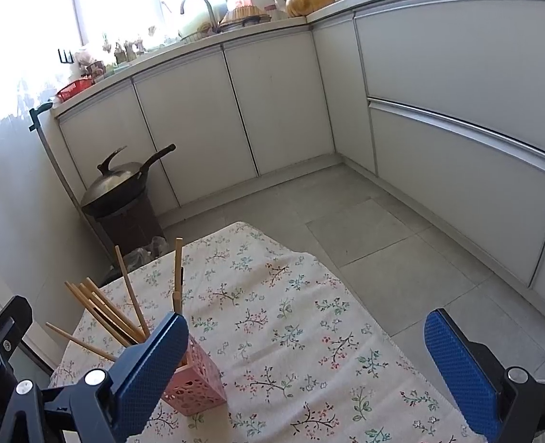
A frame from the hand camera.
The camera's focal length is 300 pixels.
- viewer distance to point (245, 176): 1.383 metres
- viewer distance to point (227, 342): 0.425 metres
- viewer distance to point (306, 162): 1.427 metres
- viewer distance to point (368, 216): 1.051 metres
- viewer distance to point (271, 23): 1.051 metres
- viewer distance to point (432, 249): 0.808 metres
